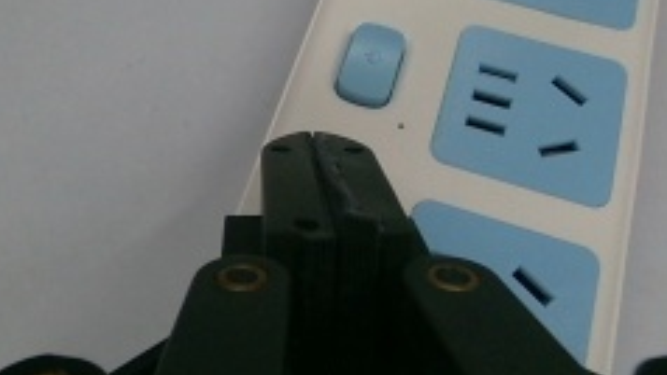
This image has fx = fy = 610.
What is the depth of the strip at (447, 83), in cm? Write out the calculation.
True size ≈ 7.0 cm
Edges: (295, 62), (642, 110)
Size in pixels = √((642 - 295)² + (110 - 62)²) = 350 px
Distance from the camera = focal length · true size / size in pixels = 610 · 7.0 / 350 = 12.2 cm
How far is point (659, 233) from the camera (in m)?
0.140
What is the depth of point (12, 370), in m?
0.063
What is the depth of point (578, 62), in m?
0.124
